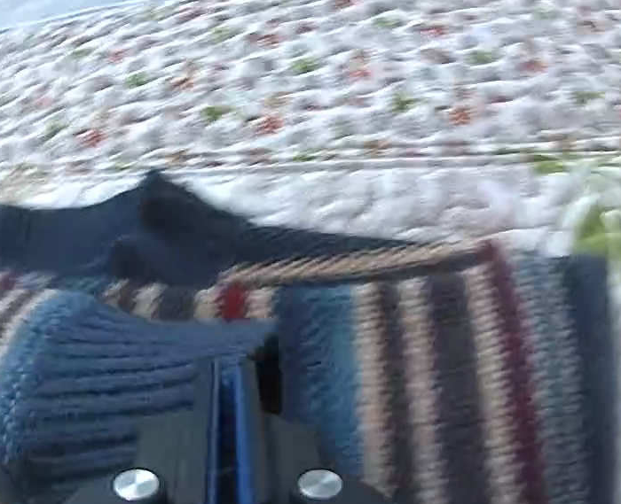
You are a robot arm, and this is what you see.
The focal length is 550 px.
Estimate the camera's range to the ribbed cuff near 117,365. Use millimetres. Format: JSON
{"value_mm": 172}
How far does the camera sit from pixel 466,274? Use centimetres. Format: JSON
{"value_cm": 20.6}
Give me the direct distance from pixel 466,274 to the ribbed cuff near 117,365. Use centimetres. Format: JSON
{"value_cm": 13.3}
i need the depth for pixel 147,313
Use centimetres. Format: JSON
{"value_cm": 21.9}
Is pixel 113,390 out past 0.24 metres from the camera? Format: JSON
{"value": false}
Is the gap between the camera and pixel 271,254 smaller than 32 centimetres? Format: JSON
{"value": true}
